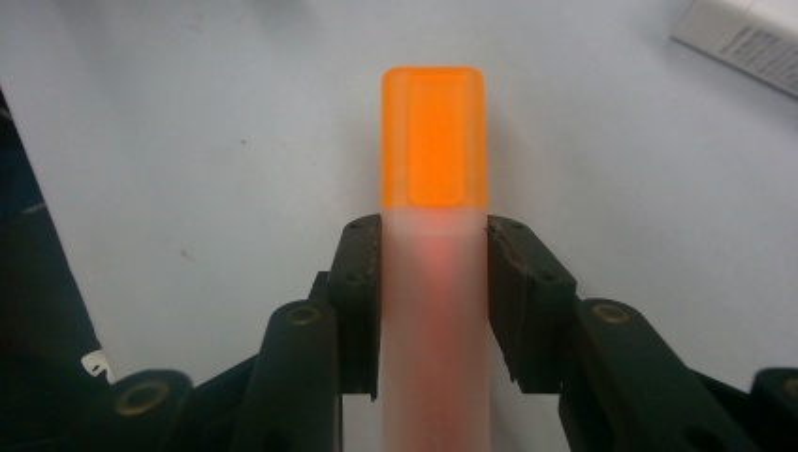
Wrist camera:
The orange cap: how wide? approximately 2 cm
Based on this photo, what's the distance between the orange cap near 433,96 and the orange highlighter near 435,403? approximately 6 cm
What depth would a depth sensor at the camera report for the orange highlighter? approximately 8 cm
